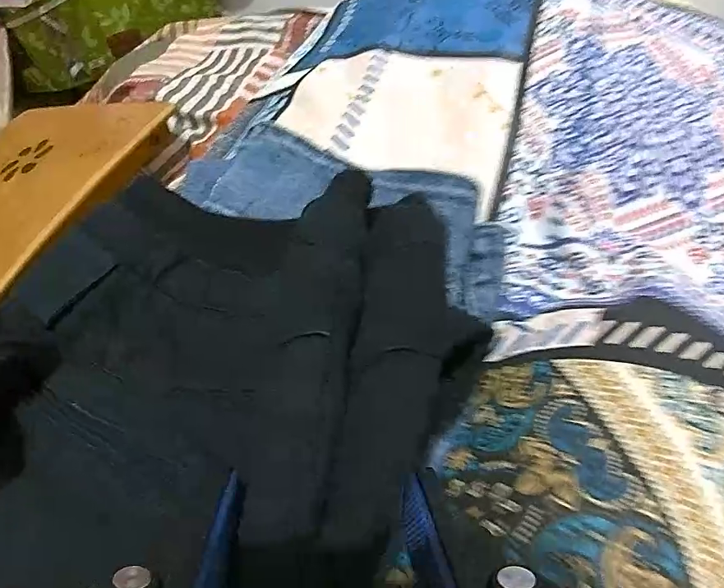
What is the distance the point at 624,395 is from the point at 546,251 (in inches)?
4.16

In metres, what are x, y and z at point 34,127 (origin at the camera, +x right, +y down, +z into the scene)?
(-0.435, -0.244, 0.560)

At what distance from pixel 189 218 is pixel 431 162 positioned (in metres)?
0.141

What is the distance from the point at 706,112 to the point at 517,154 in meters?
0.158

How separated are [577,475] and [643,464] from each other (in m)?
0.022

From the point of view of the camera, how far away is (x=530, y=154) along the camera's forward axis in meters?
0.304

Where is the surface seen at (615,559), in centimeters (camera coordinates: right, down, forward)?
(7.4, 7.2, 11.7)

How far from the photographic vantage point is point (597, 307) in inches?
7.88

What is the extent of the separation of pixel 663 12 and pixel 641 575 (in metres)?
0.439

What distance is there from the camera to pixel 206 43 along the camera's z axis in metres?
0.701

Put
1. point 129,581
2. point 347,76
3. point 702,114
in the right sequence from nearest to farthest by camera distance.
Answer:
point 129,581, point 702,114, point 347,76

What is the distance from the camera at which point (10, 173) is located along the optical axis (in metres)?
0.489

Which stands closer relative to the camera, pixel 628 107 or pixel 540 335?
pixel 540 335

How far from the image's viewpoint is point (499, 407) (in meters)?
0.177

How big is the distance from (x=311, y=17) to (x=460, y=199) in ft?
1.846

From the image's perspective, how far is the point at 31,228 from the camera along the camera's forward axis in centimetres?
40.5

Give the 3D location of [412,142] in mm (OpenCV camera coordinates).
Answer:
(32, -95, 308)

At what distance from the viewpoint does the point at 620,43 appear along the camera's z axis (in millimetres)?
318

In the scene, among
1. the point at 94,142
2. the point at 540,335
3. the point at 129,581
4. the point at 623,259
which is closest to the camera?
the point at 129,581

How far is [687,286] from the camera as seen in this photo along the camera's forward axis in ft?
0.632

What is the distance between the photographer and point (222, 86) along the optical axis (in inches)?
24.74

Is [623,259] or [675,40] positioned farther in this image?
[675,40]

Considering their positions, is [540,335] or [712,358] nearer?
[712,358]
